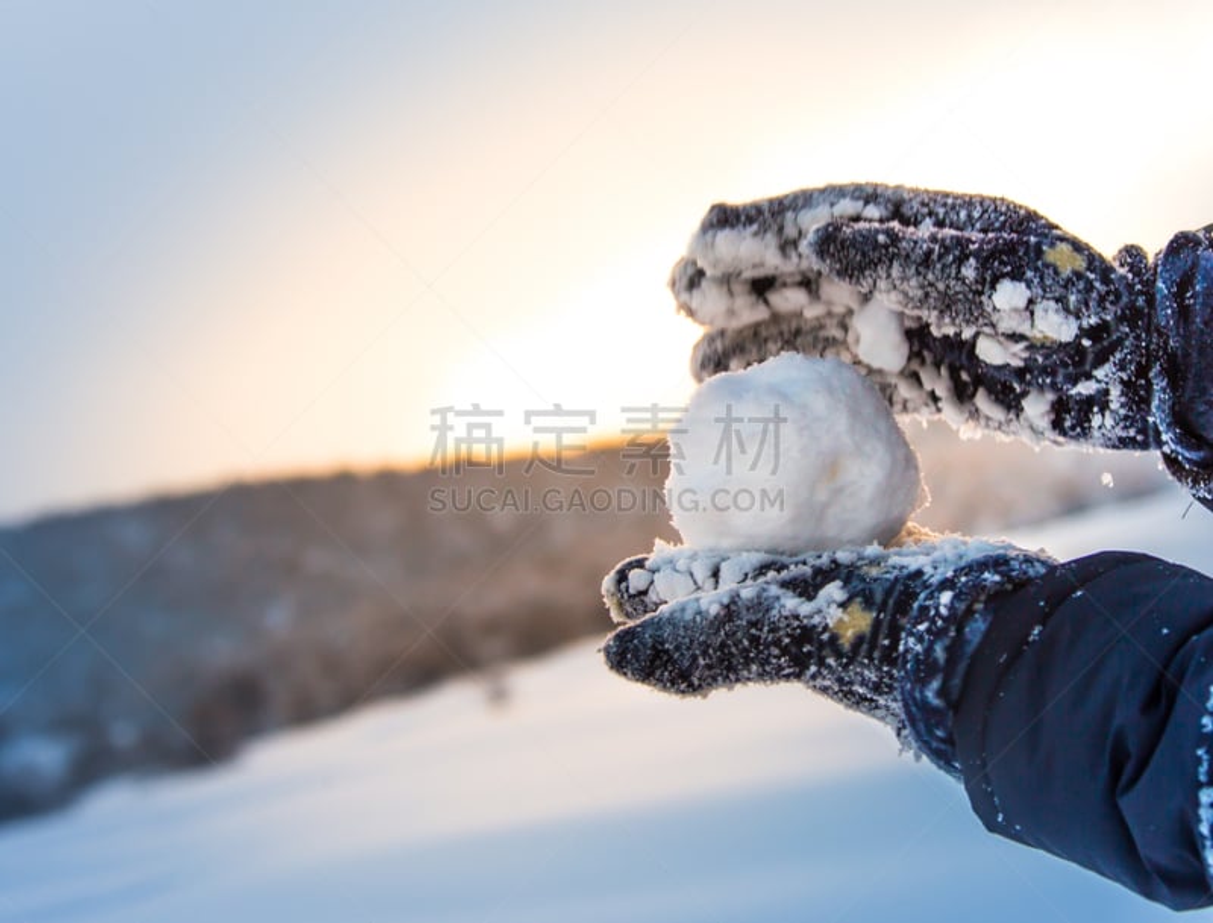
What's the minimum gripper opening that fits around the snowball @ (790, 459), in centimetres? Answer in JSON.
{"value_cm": 8.4}
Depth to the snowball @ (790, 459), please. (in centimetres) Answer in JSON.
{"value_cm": 62.5}
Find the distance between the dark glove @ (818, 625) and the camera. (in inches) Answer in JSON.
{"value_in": 21.3}
